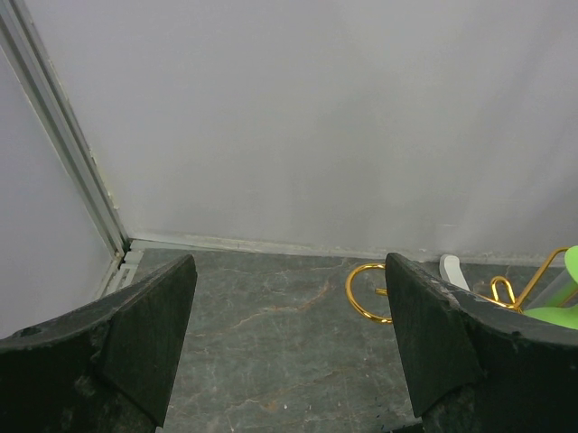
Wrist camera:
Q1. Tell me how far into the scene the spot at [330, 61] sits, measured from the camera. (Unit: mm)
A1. Its depth is about 426 mm.

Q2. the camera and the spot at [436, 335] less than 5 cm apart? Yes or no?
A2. no

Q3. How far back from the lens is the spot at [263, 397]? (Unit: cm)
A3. Looks like 47.8 cm.

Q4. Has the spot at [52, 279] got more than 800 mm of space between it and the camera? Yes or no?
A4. no

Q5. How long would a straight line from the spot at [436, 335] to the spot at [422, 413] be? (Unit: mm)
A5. Around 30 mm.

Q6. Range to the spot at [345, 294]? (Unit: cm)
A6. Approximately 59.9 cm.

